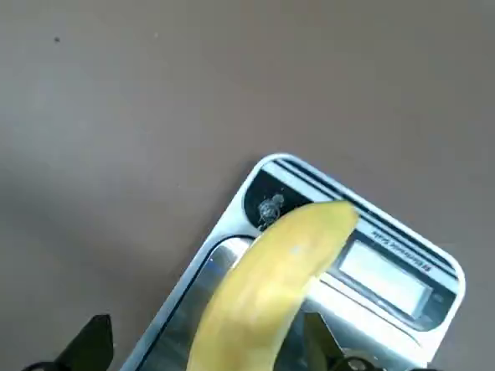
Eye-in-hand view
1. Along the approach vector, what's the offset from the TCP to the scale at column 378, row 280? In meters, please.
0.035 m
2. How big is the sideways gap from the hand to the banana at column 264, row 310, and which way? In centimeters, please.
right 2.5 cm
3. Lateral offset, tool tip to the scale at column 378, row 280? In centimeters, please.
right 9.7 cm
